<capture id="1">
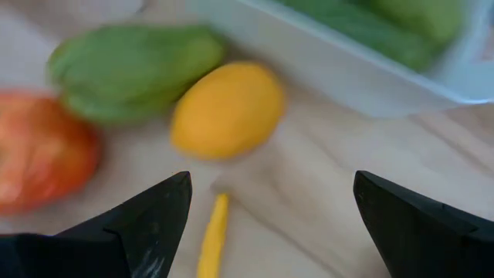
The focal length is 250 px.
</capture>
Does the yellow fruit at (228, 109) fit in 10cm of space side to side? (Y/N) Y.
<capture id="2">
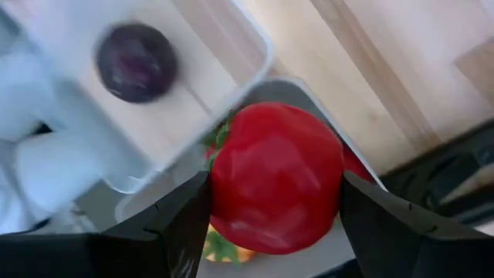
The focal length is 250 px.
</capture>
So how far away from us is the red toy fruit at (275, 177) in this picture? The distance from the camera to the red toy fruit at (275, 177) is 9.1cm.
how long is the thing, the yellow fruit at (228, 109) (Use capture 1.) From one end to the other, the yellow fruit at (228, 109) is roughly 7.8cm.
